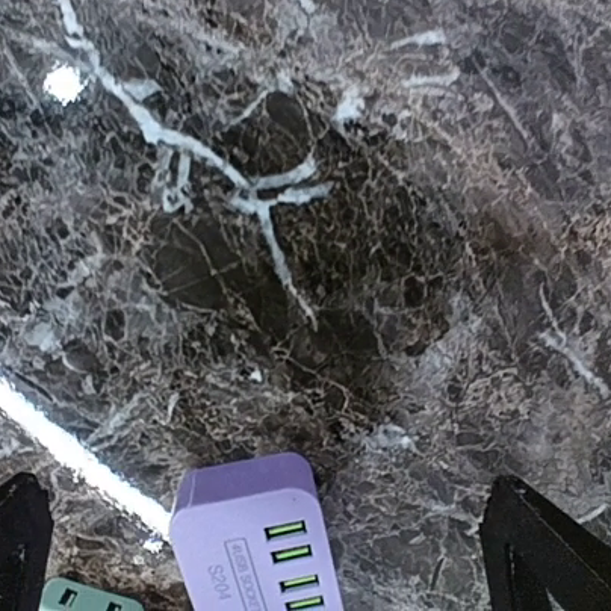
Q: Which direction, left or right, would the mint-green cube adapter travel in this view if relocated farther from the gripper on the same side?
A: left
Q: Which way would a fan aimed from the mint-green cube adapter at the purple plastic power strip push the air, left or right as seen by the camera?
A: right
